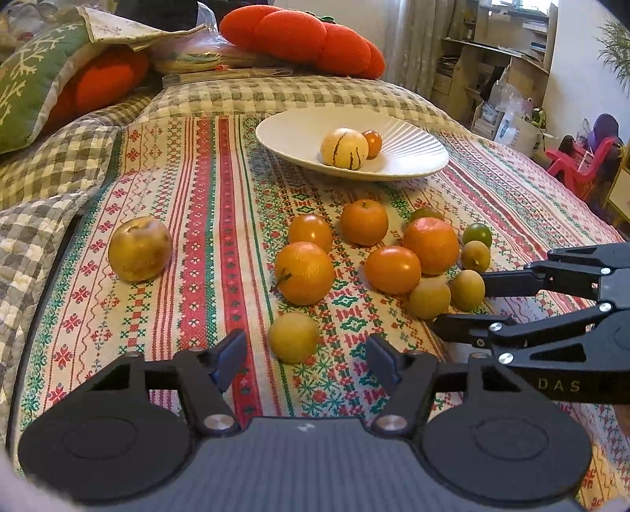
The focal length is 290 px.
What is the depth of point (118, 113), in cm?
37.2
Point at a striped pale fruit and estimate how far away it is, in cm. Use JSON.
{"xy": [344, 148], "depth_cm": 27.9}
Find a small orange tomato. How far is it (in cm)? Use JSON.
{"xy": [392, 269], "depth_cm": 18.0}
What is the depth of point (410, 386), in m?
0.075
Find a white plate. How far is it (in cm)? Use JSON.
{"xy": [294, 134], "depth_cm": 32.6}
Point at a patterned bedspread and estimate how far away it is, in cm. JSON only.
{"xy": [228, 201], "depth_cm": 26.5}
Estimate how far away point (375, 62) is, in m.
0.496
